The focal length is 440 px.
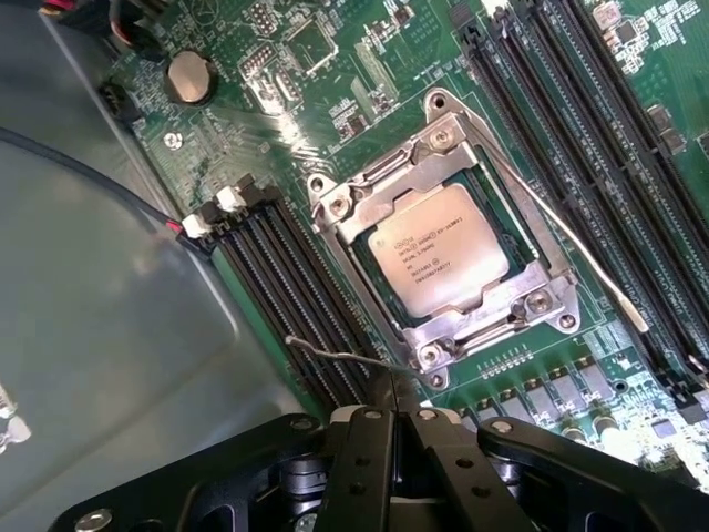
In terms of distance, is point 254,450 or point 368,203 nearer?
point 254,450

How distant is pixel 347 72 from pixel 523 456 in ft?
0.472

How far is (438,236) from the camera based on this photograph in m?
0.164

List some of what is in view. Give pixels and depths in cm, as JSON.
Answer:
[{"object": "green motherboard", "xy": [366, 88], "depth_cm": 16.7}, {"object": "socket", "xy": [443, 237], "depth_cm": 16.4}]

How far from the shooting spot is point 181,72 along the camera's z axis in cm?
18.1

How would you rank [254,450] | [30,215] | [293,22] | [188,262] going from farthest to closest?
[188,262], [293,22], [30,215], [254,450]

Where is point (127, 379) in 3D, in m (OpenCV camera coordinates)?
(-0.073, 0.035, 0.139)

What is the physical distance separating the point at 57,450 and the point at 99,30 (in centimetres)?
15.7

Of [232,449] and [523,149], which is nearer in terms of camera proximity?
[232,449]

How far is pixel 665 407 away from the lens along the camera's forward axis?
16.2 centimetres

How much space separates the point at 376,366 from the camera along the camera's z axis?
188mm

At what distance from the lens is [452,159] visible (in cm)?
15.7

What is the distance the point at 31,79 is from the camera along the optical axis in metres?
0.166

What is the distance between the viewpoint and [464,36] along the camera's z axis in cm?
14.0

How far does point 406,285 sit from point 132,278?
0.103 meters

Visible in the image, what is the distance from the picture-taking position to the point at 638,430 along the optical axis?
0.547 ft

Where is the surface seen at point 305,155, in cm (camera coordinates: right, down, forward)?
(-2.0, -4.7, 17.9)

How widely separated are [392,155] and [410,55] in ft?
0.121
